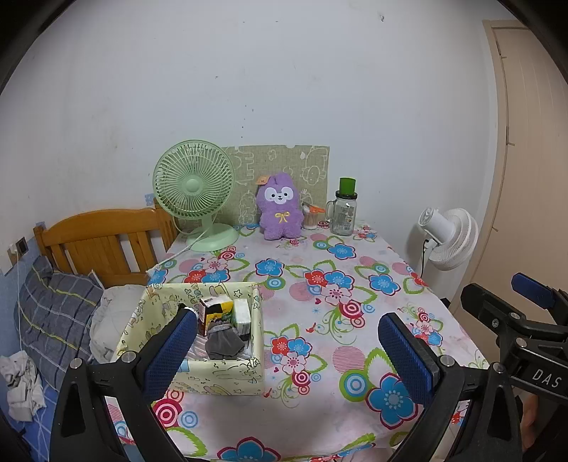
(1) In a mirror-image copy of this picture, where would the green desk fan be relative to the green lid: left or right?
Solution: right
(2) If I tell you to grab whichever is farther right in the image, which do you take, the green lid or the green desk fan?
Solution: the green lid
